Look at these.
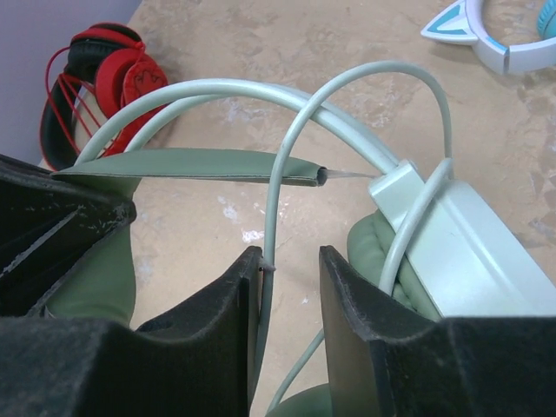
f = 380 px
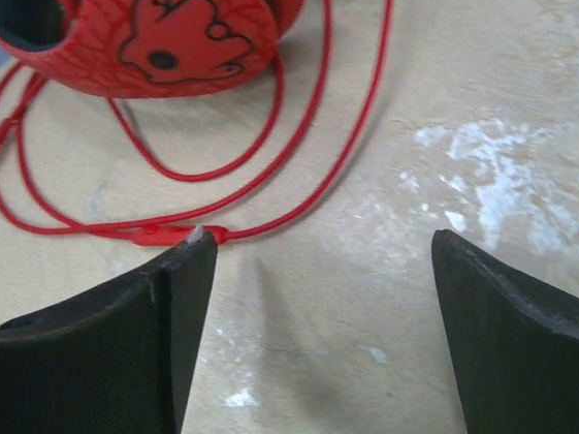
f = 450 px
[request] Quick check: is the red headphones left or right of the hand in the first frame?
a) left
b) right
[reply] a) left
